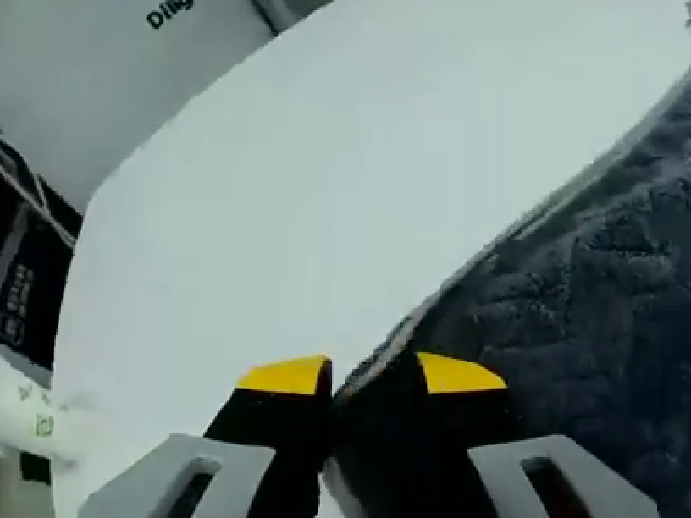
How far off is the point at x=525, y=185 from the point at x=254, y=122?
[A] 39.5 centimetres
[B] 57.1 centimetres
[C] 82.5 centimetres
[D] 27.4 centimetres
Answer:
[D]
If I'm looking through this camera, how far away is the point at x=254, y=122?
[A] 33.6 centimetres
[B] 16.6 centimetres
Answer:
[A]
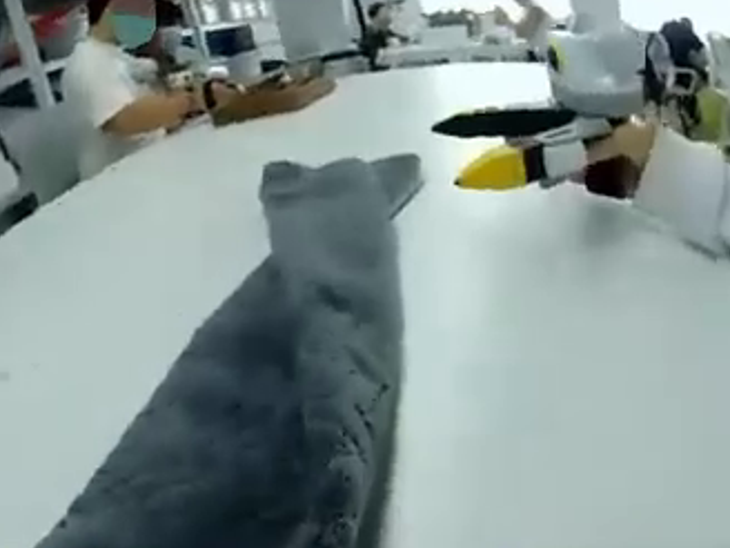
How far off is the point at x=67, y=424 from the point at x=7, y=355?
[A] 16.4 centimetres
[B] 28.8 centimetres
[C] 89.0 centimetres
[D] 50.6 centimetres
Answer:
[A]
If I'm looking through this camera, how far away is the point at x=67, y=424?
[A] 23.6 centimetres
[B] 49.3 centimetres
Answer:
[A]
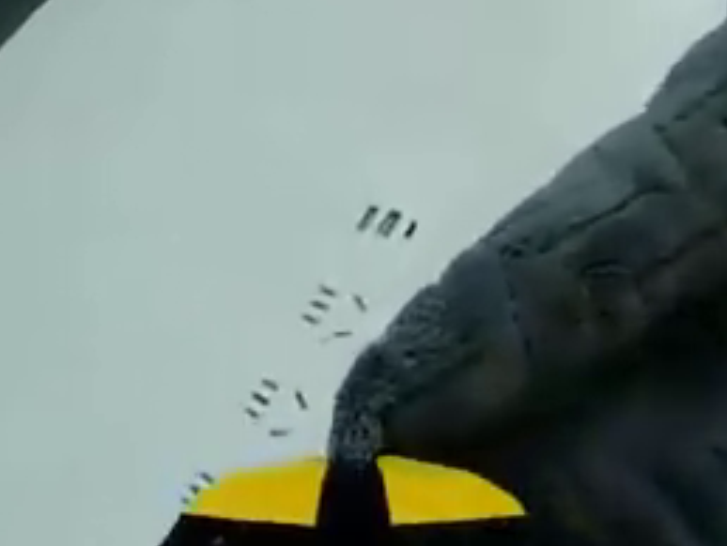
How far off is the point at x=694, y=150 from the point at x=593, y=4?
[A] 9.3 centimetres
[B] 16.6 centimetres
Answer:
[B]
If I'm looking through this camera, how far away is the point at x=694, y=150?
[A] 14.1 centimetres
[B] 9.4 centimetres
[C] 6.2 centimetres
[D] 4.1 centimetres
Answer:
[A]
